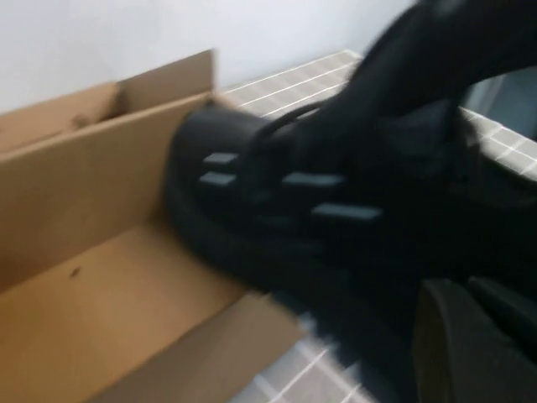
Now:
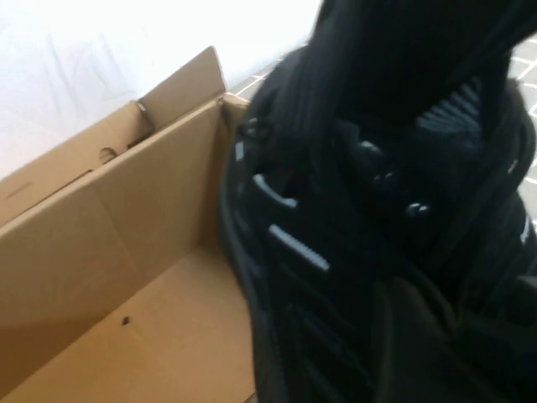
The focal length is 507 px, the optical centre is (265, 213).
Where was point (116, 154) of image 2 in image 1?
[86, 123]
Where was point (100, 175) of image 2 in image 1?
[94, 131]
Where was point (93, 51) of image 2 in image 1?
[89, 28]
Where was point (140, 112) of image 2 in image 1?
[118, 92]
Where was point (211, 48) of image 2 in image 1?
[209, 51]
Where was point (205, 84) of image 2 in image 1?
[194, 80]
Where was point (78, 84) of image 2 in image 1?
[67, 53]
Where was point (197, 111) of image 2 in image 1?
[186, 100]
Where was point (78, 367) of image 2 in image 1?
[25, 302]
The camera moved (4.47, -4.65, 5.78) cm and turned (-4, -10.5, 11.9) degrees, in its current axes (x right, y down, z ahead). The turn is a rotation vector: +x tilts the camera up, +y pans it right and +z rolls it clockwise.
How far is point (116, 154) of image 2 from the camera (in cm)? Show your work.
Match in image 1: (86, 123)
Lens distortion: small
With the camera's turn undone = (86, 123) rotated by (4, 10.5, -11.9) degrees = (166, 120)
Shift in x = 166 - 116 = 50 px
Pixels from centre = 166 - 265 = -99 px
Depth = (focal length * move right - pixels from centre * move ahead) / shift = (507 * 4.47 - (-99) * 5.78) / 50 = (2266.29 - (-572.22)) / 50 = 2838.51 / 50 = 56.8 cm
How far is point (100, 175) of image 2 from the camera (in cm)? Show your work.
Match in image 1: (94, 131)
Lens distortion: small
With the camera's turn undone = (94, 131) rotated by (4, 10.5, -11.9) degrees = (174, 126)
Shift in x = 174 - 100 = 74 px
Pixels from centre = 174 - 265 = -91 px
Depth = (focal length * move right - pixels from centre * move ahead) / shift = (507 * 4.47 - (-91) * 5.78) / 74 = (2266.29 - (-525.98)) / 74 = 2792.27 / 74 = 37.7 cm
